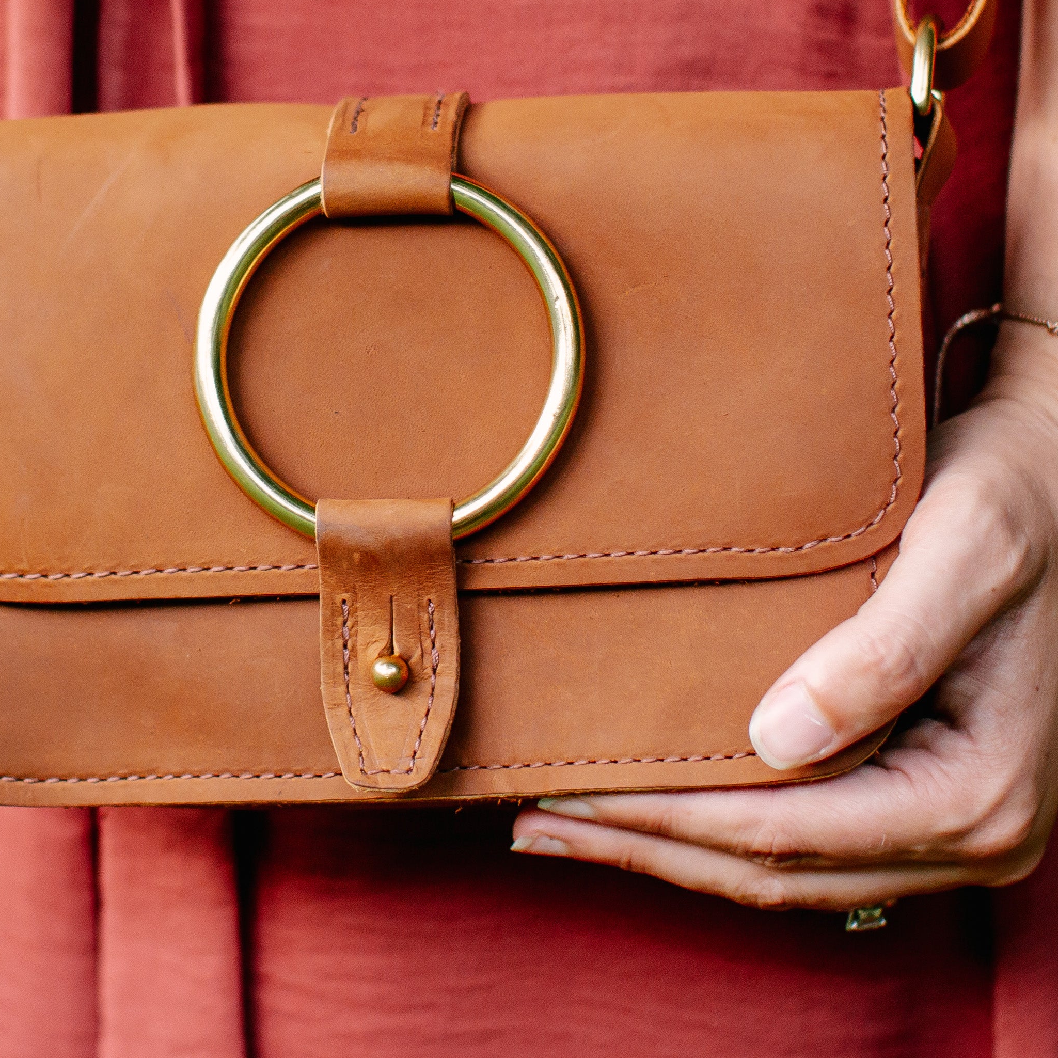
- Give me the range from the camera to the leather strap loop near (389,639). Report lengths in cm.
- about 45.5 cm
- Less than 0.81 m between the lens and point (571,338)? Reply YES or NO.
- YES
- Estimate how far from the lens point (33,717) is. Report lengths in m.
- about 0.472 m
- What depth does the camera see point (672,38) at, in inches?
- about 20.1 in
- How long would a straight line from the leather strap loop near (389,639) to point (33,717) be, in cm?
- about 7.8 cm
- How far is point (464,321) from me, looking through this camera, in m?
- about 0.463 m
